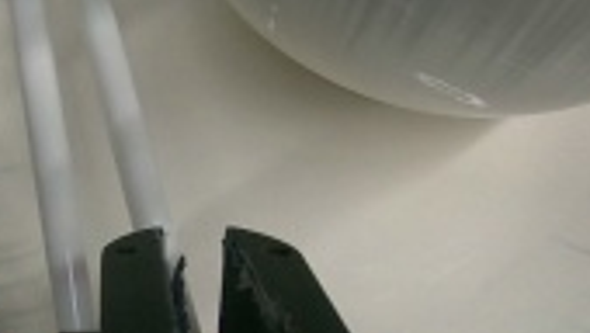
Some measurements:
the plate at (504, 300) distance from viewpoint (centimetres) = 15
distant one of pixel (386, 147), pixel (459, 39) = pixel (386, 147)
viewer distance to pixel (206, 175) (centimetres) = 16
